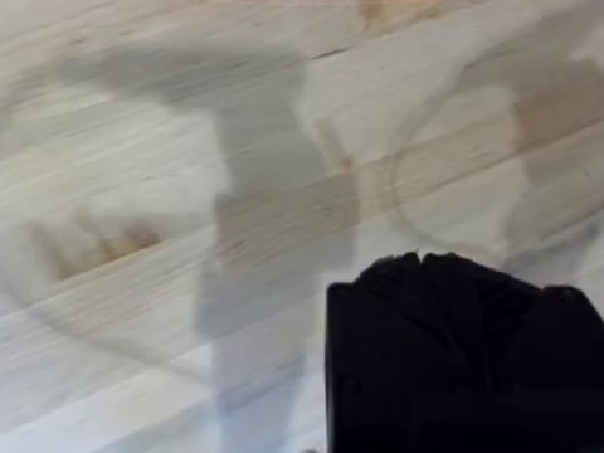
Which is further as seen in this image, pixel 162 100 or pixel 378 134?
pixel 378 134

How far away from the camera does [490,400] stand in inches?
4.27

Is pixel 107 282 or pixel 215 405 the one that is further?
pixel 215 405

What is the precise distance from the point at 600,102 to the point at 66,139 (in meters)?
0.465

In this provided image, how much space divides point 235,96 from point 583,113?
1.076ft

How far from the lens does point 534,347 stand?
13.8 cm

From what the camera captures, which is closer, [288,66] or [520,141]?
[288,66]

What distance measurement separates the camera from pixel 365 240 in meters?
0.393

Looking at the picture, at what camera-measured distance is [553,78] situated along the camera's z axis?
412 mm

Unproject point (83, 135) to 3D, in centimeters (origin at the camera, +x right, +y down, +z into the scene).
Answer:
(-15.0, -6.3, 32.1)

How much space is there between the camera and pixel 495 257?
432 mm

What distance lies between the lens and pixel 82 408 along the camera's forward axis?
0.357 meters

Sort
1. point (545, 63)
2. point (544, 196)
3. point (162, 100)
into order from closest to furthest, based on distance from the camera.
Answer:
point (162, 100) < point (545, 63) < point (544, 196)

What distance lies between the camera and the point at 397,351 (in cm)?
13.6

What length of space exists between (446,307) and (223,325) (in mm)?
249

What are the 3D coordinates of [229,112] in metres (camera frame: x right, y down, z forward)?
(-0.053, -0.085, 0.343)

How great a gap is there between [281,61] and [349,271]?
179 millimetres

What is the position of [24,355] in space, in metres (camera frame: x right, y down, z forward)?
(-0.201, 0.094, 0.338)

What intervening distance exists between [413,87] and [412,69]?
1.4 cm

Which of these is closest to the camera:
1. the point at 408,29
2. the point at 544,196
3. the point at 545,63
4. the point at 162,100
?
the point at 162,100

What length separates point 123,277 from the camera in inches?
13.63

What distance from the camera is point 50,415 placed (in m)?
0.352

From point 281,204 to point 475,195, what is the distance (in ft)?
0.593
